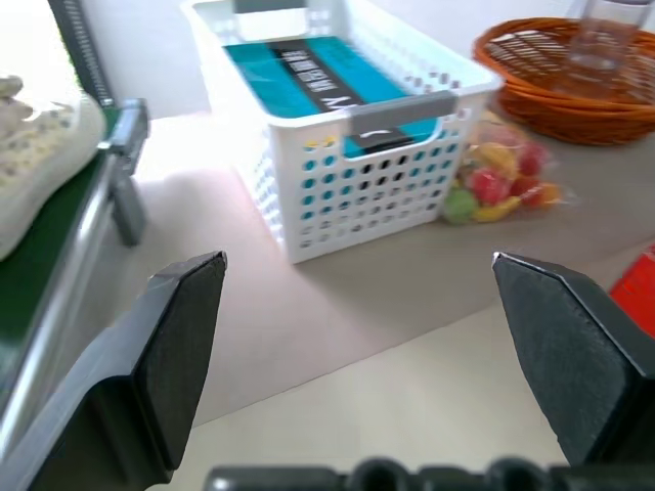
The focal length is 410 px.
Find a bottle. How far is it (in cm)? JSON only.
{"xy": [610, 23], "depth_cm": 44.2}
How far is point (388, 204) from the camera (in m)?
0.311
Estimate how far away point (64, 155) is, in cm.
23.5
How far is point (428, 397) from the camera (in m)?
0.229
